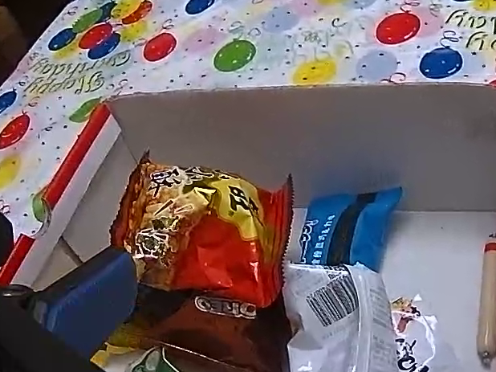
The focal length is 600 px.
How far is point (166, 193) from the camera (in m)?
0.311
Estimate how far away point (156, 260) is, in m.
0.285
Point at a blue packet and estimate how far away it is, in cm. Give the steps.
Location: (351, 224)
Edges: (305, 222), (390, 229)
Span in pixels = sqrt((390 - 305)^2 + (229 - 222)^2) = 85 px
Real span ≈ 5.6 cm
Depth = focal length * real span / span in pixels = 600 * 5.6 / 85 = 39.5 cm
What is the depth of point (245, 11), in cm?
67.0
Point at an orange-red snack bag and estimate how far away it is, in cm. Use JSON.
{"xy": [207, 224], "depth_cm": 30.9}
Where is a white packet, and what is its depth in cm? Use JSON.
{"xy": [335, 337], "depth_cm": 30.1}
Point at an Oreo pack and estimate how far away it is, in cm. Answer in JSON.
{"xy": [215, 316], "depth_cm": 32.4}
